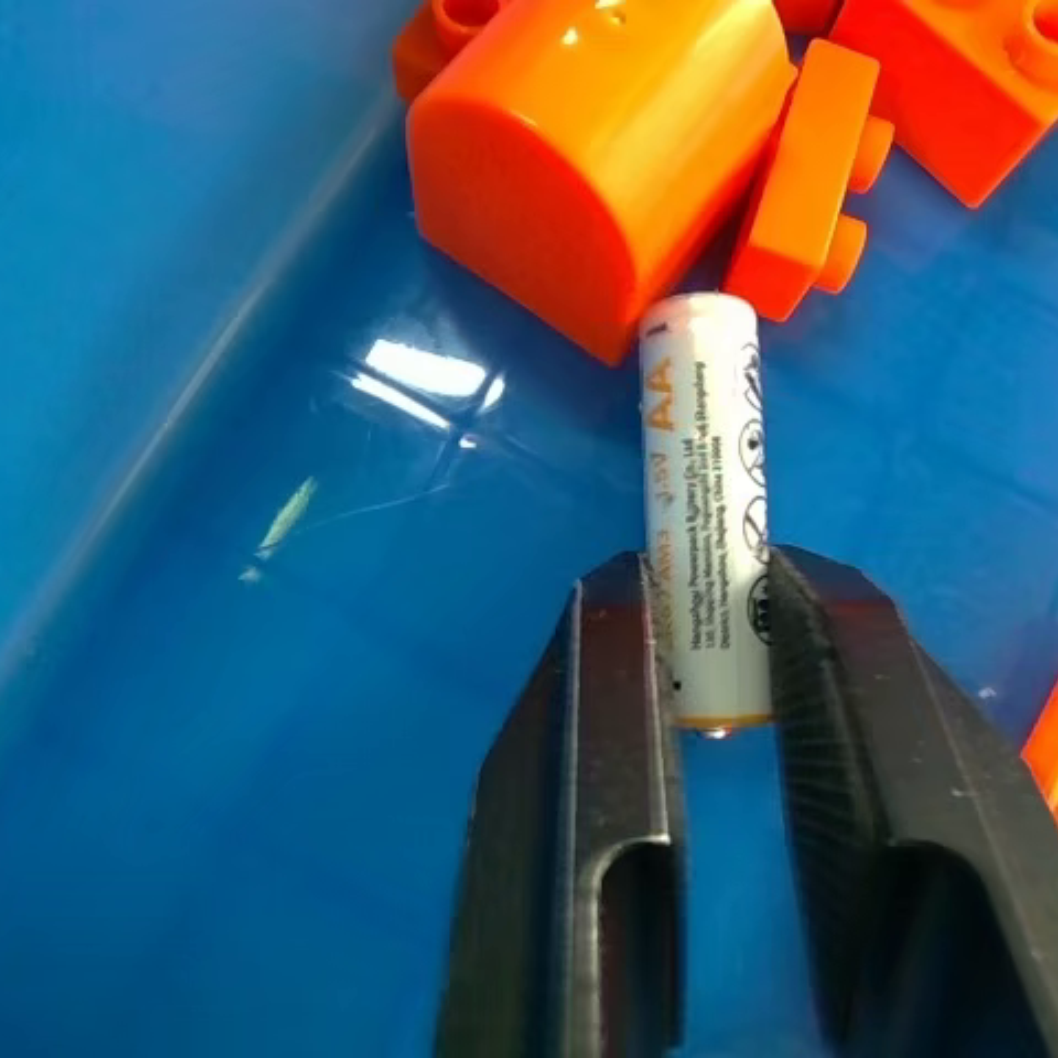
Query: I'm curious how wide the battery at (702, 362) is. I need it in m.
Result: 0.013 m.
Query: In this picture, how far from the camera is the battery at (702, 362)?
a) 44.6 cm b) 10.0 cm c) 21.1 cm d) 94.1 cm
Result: b
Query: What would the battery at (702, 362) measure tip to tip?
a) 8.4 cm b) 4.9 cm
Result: b
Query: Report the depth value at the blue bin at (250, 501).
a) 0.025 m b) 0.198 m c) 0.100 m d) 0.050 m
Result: c
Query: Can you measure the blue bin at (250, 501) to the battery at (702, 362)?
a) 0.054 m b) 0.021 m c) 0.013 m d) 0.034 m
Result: a
